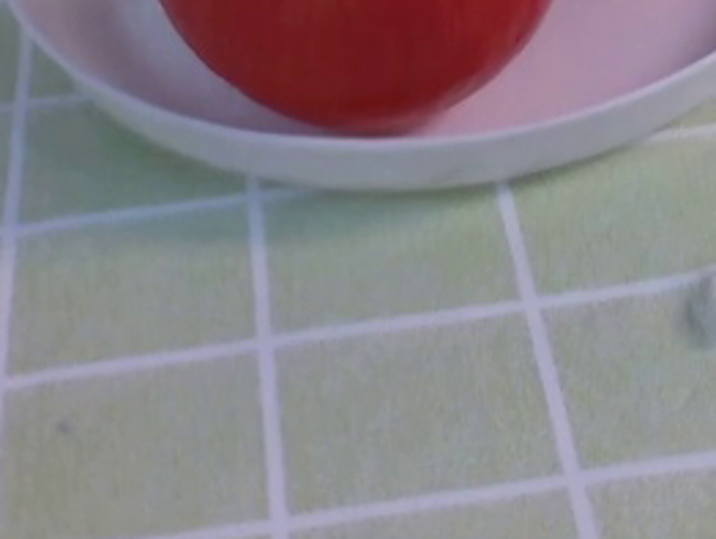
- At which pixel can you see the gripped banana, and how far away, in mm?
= no gripped banana in view
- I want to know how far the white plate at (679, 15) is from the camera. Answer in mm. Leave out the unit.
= 344
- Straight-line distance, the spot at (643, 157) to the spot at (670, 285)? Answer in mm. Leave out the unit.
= 35
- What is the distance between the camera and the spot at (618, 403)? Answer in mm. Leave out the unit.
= 278
